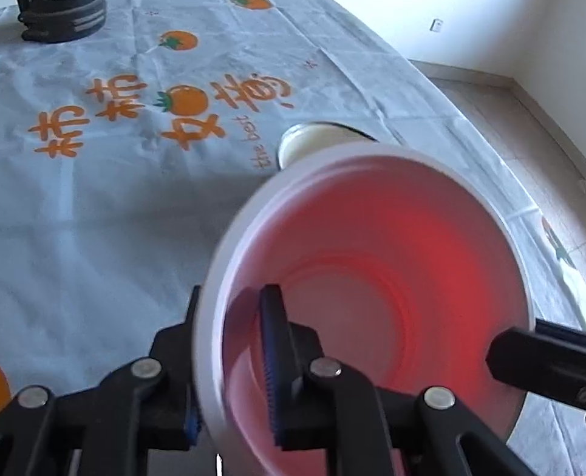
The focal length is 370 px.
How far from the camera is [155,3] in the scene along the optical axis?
0.500 m

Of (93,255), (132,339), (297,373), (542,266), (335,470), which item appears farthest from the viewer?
(542,266)

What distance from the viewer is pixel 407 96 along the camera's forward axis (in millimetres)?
473

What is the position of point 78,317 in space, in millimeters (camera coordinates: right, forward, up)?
(-134, 205, -54)

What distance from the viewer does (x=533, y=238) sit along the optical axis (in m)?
0.369

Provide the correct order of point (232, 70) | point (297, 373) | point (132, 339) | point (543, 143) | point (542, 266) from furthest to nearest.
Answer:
point (543, 143)
point (232, 70)
point (542, 266)
point (132, 339)
point (297, 373)

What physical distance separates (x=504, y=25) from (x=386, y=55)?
272.3 centimetres

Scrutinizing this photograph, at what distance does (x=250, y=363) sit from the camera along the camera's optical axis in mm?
130

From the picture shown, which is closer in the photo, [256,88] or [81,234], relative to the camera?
[81,234]

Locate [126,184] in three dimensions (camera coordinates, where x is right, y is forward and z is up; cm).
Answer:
(-13.3, 27.5, 4.2)

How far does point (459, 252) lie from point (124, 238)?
0.711ft

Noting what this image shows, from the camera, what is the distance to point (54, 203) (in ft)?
0.804

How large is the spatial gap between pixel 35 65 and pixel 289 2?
48.7 cm

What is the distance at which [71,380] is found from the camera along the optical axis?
7.14 inches

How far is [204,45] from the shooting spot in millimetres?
434

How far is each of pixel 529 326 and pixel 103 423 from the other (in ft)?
0.431

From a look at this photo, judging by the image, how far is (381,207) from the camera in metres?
0.131

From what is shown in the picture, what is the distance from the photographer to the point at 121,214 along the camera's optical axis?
0.258 metres

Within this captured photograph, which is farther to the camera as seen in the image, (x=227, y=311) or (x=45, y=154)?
(x=45, y=154)

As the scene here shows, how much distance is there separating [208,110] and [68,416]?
1.109 ft

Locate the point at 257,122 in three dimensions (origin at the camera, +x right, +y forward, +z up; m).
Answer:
(-0.034, 0.358, 0.115)

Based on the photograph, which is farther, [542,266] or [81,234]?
[542,266]

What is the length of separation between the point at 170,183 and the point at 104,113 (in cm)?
11.8
